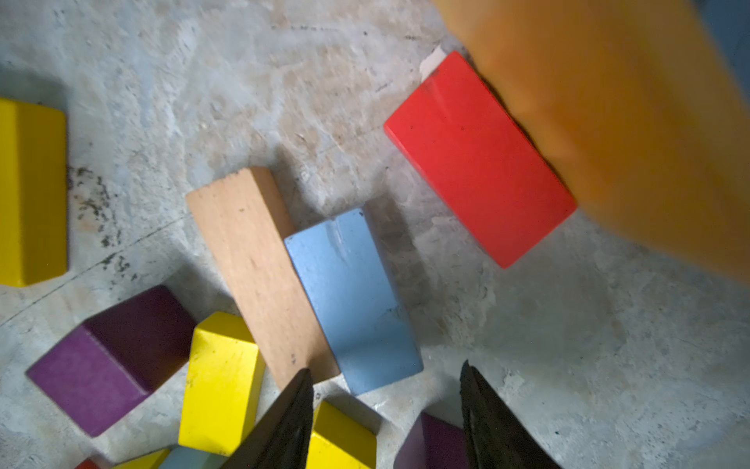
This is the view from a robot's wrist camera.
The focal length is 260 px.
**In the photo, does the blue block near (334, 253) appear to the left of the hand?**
Yes.

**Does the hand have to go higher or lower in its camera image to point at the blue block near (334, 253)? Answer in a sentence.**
Nudge it up.

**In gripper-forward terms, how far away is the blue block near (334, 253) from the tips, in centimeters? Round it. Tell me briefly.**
Approximately 1 centimeter.

